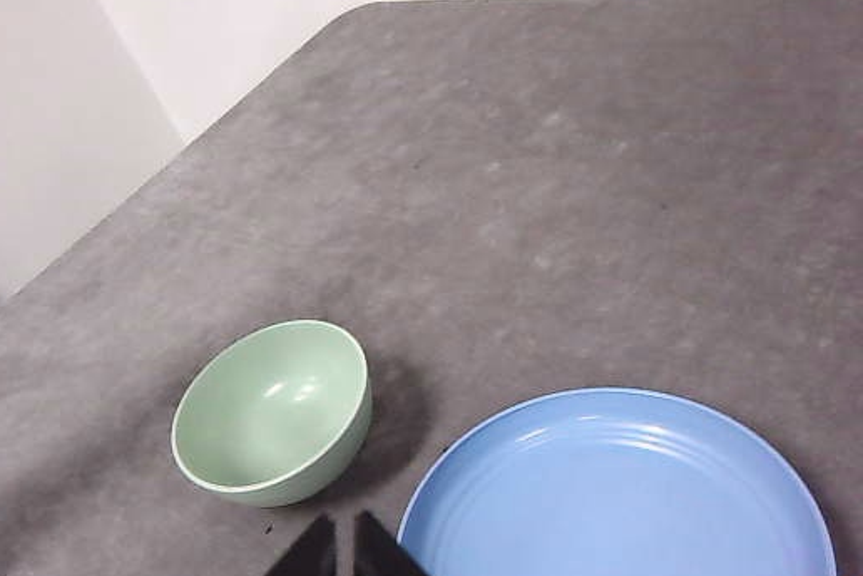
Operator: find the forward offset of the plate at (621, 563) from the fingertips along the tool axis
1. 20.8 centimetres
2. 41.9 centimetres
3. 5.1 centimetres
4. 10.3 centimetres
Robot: 1.
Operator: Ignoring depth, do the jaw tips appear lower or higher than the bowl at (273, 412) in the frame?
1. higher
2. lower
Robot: 2.
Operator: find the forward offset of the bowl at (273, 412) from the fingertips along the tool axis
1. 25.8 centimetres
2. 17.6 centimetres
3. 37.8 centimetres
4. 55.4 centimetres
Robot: 3.
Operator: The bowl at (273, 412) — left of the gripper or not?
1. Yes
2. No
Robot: 1.
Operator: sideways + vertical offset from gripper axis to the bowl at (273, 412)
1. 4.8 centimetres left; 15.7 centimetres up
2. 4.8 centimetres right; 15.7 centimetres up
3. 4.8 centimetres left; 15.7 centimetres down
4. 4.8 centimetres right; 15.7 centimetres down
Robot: 3.
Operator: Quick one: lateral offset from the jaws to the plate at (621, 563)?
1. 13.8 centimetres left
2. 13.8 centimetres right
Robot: 2.
